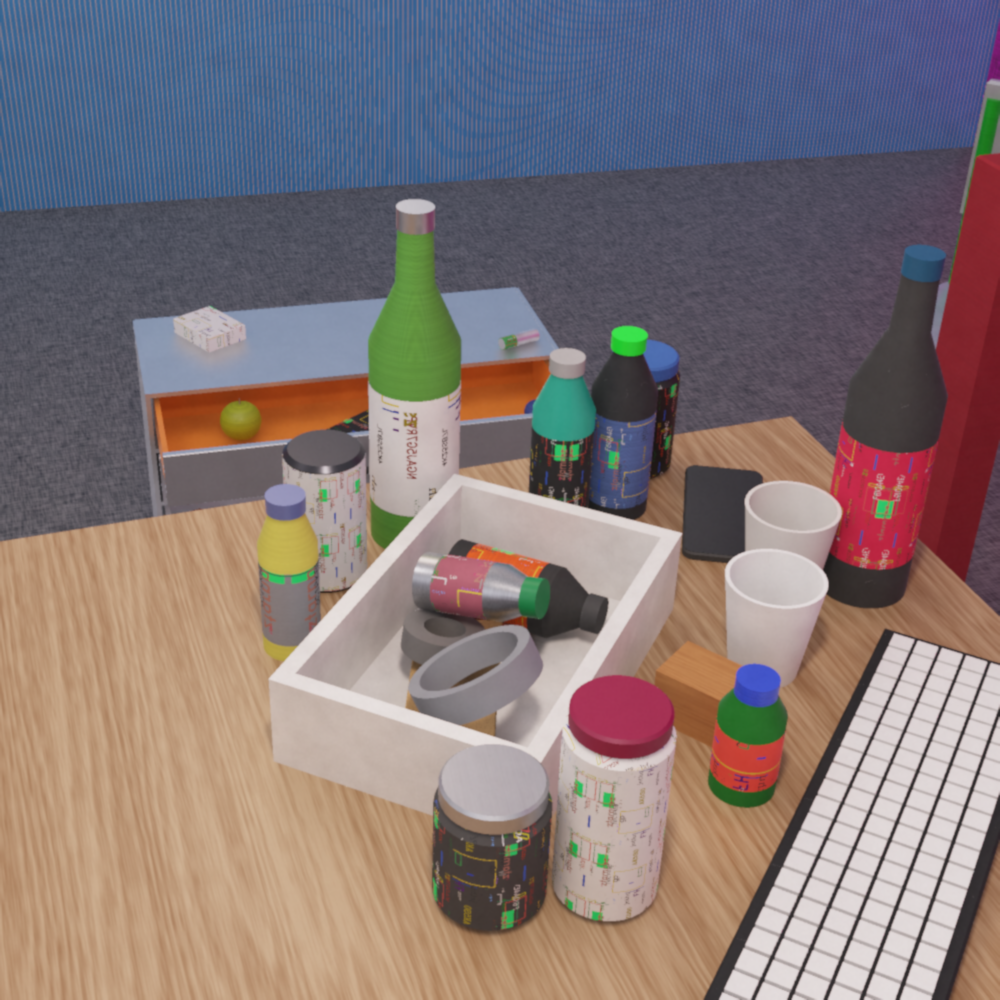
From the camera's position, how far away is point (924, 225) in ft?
14.388

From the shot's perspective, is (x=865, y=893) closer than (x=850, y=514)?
Yes

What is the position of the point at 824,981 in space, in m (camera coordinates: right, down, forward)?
(0.194, 0.289, 0.912)

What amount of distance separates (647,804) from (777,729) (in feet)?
0.503

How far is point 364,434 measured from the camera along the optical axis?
229.2cm

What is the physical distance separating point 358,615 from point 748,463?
48.8cm

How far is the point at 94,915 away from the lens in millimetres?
958

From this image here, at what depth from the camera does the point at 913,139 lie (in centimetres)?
490.2

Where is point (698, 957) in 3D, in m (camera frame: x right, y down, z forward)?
(0.123, 0.284, 0.946)

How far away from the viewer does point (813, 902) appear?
96.5 cm

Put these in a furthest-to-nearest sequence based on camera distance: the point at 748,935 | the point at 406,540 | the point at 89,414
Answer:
the point at 89,414 → the point at 406,540 → the point at 748,935

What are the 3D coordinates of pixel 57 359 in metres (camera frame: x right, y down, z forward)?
(-1.021, -0.324, 3.512)

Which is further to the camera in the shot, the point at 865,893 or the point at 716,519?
the point at 716,519

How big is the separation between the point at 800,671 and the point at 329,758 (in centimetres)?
38.0

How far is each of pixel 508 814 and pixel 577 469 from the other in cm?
45.4

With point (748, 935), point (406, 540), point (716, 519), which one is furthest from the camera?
point (716, 519)

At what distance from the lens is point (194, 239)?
4.122 metres

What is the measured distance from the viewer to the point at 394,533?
1296 mm

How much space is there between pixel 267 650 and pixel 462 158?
352.8 centimetres

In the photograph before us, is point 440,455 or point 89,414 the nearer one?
point 440,455

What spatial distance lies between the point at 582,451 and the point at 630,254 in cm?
292.4

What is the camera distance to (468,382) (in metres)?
2.605

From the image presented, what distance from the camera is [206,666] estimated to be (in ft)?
3.836
